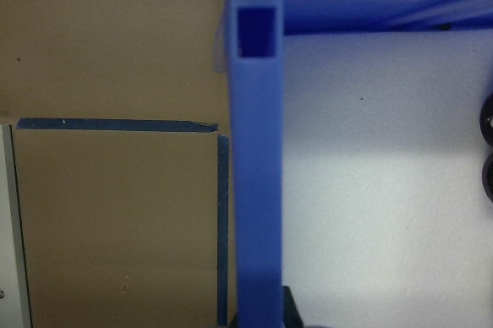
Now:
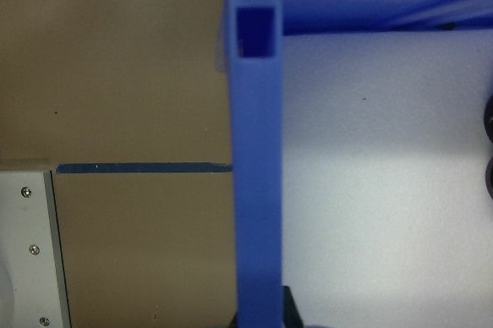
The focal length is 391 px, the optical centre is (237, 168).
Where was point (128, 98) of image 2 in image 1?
[102, 46]
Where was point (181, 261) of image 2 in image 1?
[155, 229]
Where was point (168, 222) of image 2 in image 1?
[142, 186]
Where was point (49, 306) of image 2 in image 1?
[4, 277]
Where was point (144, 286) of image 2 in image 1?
[113, 255]
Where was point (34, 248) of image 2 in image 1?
out of view
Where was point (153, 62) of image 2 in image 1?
[132, 8]
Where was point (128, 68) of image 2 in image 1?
[104, 12]
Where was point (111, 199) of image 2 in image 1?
[79, 159]
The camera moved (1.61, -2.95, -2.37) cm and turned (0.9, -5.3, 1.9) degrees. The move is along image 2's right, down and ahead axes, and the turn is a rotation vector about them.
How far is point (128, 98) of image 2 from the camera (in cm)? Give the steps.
Same point in image 1: (102, 46)
Lens distortion: small
Without the rotation = (102, 46) rotated by (-0.9, 5.3, -1.9) degrees = (138, 60)
Parallax in y = 60 - 98 = -38 px
Pixels from centre = 60 - 168 = -108 px
Depth = (focal length * move down - pixels from centre * move ahead) / parallax = (391 * (-2.95) - (-108) * (-2.37)) / (-38) = (-1153.45 - 255.96) / (-38) = -1409.41 / (-38) = 37.1 cm
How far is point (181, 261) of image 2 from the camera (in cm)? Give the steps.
Same point in image 1: (155, 229)
Lens distortion: small
Without the rotation = (155, 229) rotated by (-0.9, 5.3, -1.9) degrees = (194, 236)
Parallax in y = 236 - 261 = -25 px
Pixels from centre = 236 - 168 = 68 px
Depth = (focal length * move down - pixels from centre * move ahead) / parallax = (391 * (-2.95) - 68 * (-2.37)) / (-25) = (-1153.45 - (-161.16)) / (-25) = -992.29 / (-25) = 39.7 cm
